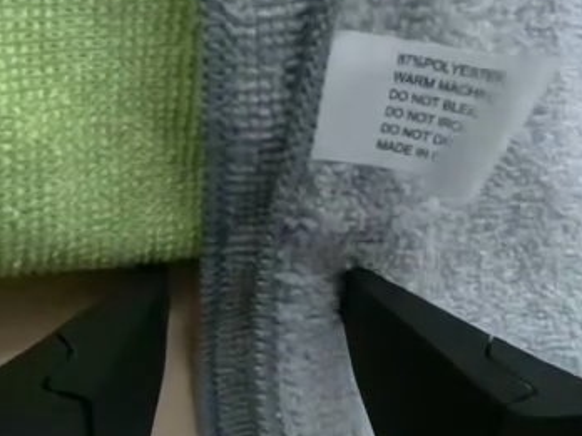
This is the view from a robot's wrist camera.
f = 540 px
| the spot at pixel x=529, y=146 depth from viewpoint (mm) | 126 |
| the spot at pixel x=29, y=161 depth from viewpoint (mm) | 76 |
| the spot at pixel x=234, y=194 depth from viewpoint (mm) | 93 |
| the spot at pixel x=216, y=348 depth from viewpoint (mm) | 103 |
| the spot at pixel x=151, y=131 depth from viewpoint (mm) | 86 |
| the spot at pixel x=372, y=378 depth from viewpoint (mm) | 94 |
